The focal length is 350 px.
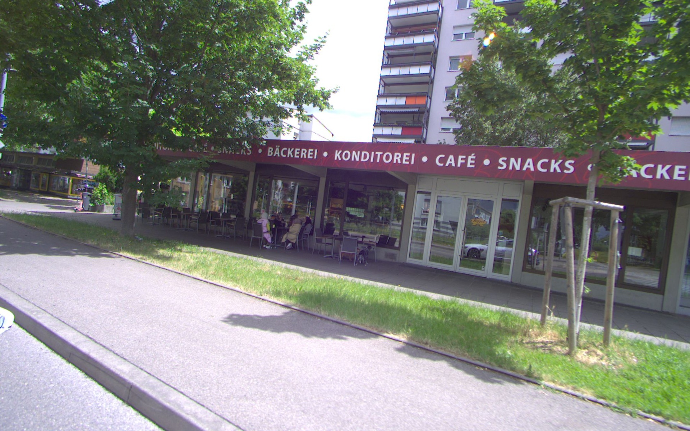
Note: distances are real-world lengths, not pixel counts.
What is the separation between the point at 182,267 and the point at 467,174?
692cm

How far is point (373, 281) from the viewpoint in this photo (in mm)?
9065

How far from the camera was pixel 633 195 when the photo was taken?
9653mm

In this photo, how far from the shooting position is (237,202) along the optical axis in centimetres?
2123

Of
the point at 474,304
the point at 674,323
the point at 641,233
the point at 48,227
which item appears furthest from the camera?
the point at 641,233

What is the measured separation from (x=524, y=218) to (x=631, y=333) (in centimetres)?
477

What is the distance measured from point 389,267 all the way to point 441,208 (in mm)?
6966

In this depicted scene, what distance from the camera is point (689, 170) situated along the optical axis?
705cm

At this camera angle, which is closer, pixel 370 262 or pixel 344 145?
pixel 344 145

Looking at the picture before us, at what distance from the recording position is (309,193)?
19565 mm

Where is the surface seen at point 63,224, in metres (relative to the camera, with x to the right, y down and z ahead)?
(-9.66, -0.02, 12.11)

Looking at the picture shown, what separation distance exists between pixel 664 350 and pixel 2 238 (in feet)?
43.1

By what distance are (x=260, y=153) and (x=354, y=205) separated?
9157mm

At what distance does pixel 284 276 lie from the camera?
8266 millimetres

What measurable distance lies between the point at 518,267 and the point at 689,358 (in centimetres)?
593

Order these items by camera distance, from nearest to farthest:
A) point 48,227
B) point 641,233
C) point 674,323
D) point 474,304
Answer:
point 474,304
point 674,323
point 48,227
point 641,233

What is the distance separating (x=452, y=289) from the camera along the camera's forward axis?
9.12 metres

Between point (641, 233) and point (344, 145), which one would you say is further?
point (641, 233)

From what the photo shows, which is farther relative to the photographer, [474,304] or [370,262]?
[370,262]

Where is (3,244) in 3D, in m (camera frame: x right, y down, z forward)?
(-7.29, 0.39, 7.55)

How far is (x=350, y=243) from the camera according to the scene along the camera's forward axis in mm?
11184

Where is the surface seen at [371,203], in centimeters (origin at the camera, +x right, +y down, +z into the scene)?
(132, -108, 1855)

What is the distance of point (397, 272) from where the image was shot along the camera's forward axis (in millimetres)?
10875
